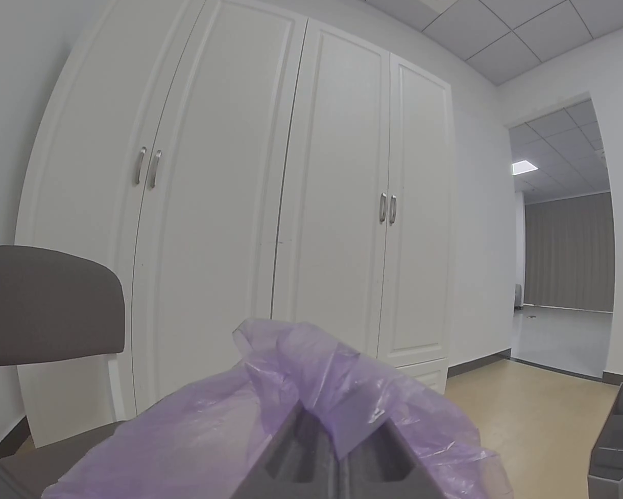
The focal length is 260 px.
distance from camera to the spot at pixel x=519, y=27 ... 4.6 feet
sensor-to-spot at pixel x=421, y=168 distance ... 3.3 feet
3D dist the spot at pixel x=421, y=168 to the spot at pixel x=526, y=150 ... 13.7 feet
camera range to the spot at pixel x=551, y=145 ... 10.0 feet
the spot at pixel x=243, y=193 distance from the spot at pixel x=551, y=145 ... 16.0 feet
